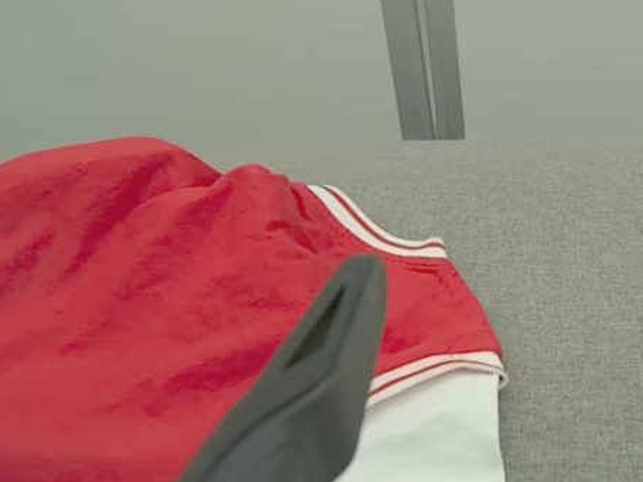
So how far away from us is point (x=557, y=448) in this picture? Point (x=557, y=448) sits about 239 millimetres away.
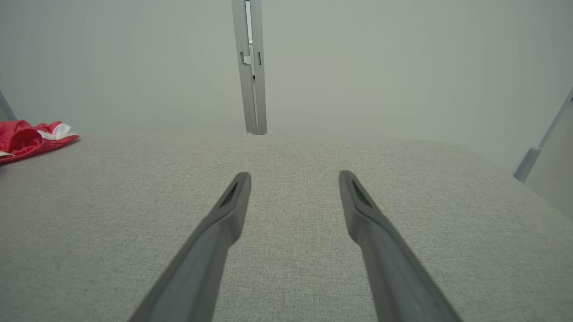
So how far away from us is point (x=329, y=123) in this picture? Point (x=329, y=123) sits about 752 millimetres away.
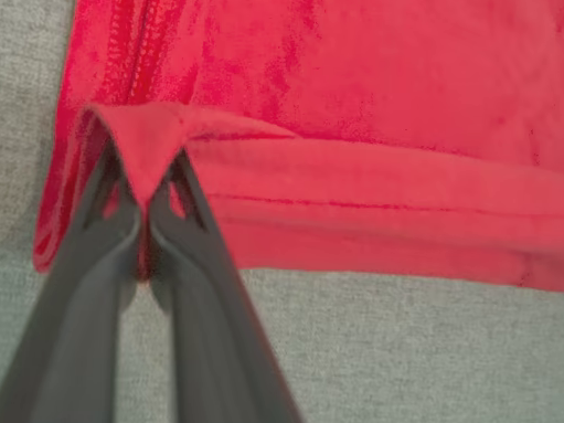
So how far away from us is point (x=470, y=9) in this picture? Point (x=470, y=9) sits about 225 millimetres away.
